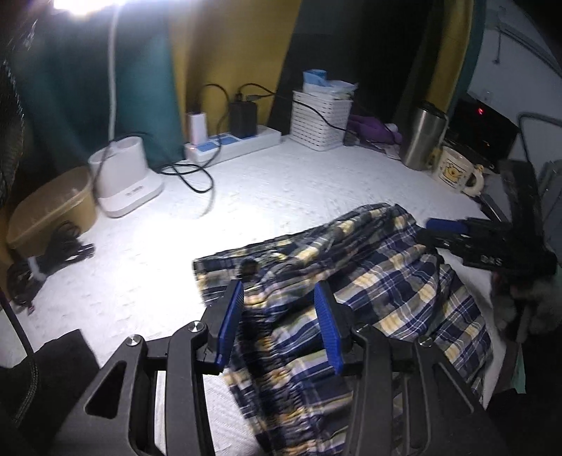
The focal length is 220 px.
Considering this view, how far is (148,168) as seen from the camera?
0.970 ft

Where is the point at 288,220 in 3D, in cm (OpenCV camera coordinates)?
(1.2, -1.6, 26.6)

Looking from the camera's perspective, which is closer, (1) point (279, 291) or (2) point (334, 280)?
(1) point (279, 291)

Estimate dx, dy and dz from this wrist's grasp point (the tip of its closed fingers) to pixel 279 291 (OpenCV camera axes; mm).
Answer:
(1, 3, 6)

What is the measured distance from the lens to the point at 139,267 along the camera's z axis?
0.19 m

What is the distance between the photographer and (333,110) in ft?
1.20

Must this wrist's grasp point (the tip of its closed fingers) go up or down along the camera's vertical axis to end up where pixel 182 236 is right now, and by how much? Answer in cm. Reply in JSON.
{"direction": "up", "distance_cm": 3.1}

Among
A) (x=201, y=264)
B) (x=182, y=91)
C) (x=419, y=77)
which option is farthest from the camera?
(x=419, y=77)

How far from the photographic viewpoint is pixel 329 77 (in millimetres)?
390

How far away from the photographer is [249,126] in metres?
0.37

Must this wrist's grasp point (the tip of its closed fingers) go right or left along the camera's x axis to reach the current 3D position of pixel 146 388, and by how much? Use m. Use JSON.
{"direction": "left", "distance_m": 0.046}

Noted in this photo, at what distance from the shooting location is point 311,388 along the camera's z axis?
0.348ft

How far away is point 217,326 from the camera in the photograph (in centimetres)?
7.8

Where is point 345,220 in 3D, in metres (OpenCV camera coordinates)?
(0.059, -0.012, 0.188)

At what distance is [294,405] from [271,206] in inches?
9.08

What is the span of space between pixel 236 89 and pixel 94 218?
1.057 feet

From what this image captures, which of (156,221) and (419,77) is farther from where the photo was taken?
(419,77)

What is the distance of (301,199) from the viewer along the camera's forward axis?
11.85 inches

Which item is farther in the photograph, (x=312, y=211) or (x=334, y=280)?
(x=312, y=211)

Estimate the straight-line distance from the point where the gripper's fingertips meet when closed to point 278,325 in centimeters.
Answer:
2.7

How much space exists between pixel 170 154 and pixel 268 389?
1.184ft

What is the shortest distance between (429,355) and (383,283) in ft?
0.35

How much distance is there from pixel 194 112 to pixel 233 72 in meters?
0.10

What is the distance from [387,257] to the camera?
18.5cm

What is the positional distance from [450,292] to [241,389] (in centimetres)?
22.4

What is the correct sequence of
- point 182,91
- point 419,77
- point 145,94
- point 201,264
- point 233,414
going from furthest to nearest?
point 419,77
point 182,91
point 145,94
point 201,264
point 233,414

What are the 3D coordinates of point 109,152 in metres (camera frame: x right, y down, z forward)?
(-0.240, -0.115, 0.220)
